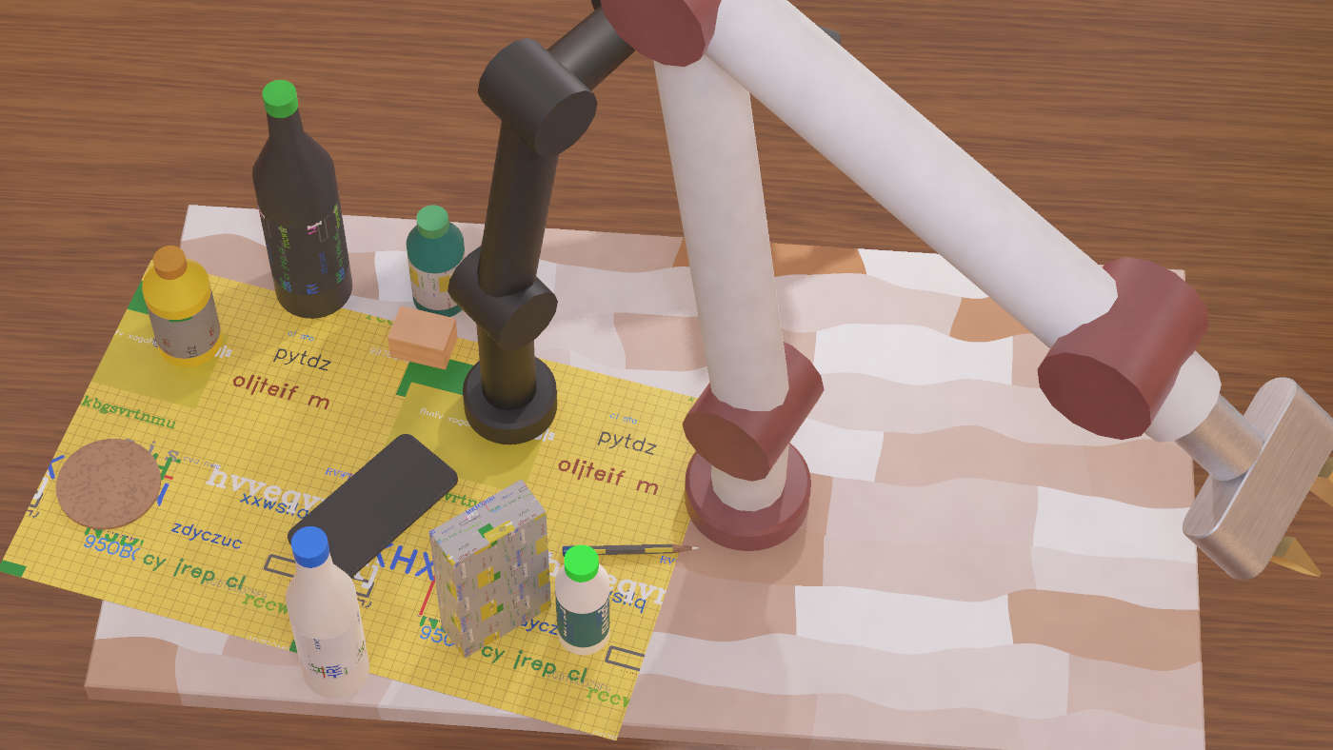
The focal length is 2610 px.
The estimated depth of the bottle at (181, 308) from the camera is 2.44 m.
As far as I can tell, the phone at (380, 502) is 2.43 m from the camera.
The distance between the lens and the box at (491, 568) is 2.25 m.
The additional distance from the camera to the spot at (322, 670), beyond the spot at (1035, 256), is 0.43 m.
The distance of the box at (491, 568) from the spot at (1035, 256) is about 0.63 m.
The spot at (222, 49) lies at roughly 3.51 m from the camera.
Along the camera's viewing axis, the spot at (1318, 573) is 1.97 m out.
The real-world distance between the bottle at (181, 308) and the phone at (380, 502) is approximately 0.26 m.
